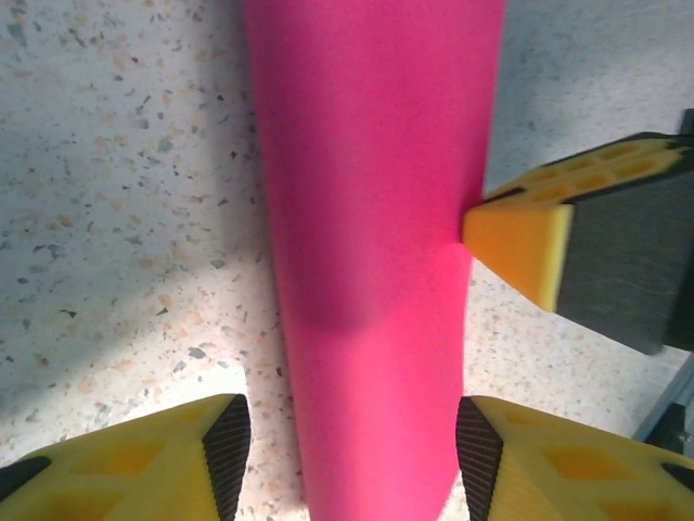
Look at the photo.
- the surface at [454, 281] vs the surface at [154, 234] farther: The surface at [454, 281]
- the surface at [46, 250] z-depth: 0.097 m
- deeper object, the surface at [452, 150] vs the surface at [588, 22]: The surface at [588, 22]
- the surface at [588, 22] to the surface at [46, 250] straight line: 0.280 m
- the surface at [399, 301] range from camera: 0.133 m
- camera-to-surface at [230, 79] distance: 0.118 m
